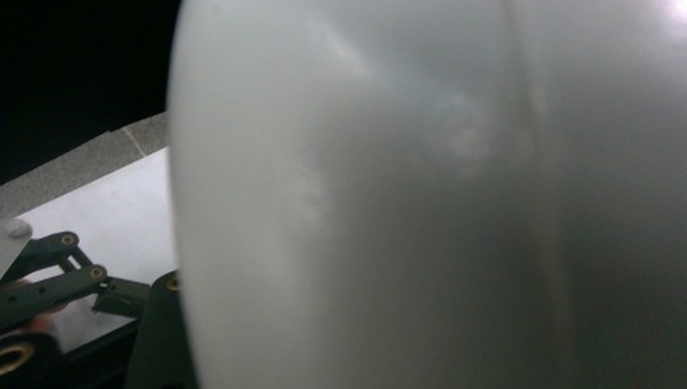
Pixel column 164, row 169 sits 28.9 centimetres from the camera.
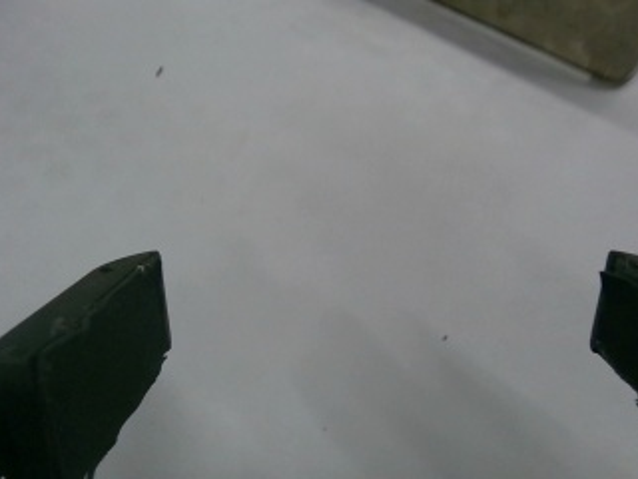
Pixel column 6, row 222 sits 16.9 centimetres from the camera.
